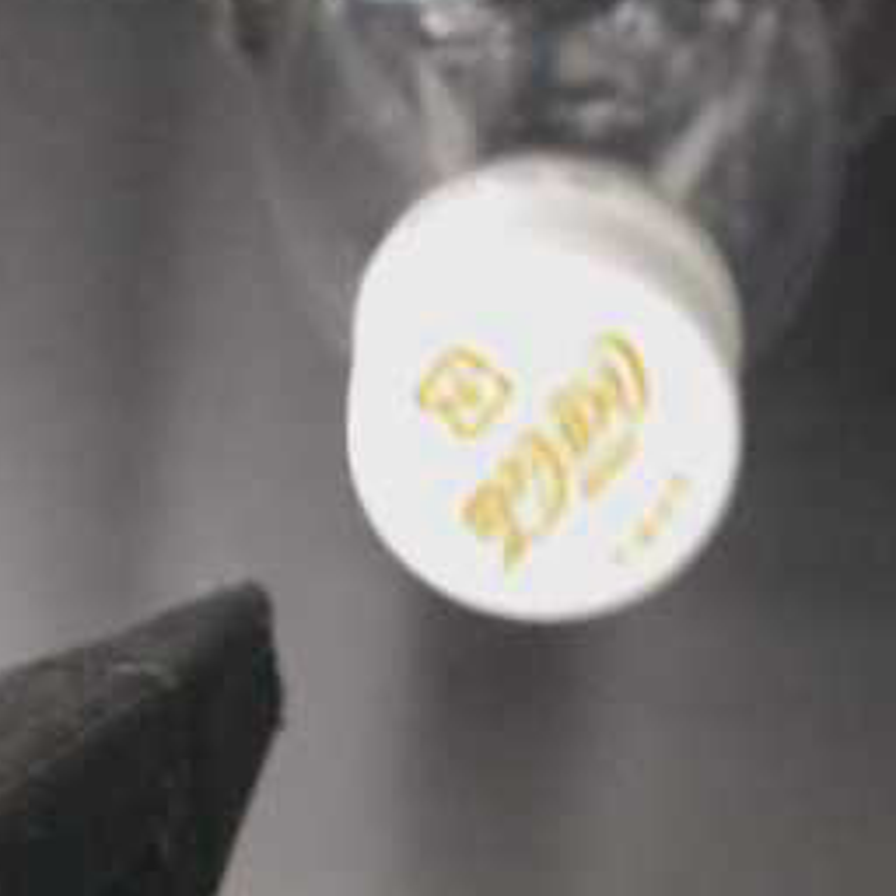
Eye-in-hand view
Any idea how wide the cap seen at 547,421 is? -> 29 mm
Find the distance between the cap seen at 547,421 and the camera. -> 174 mm
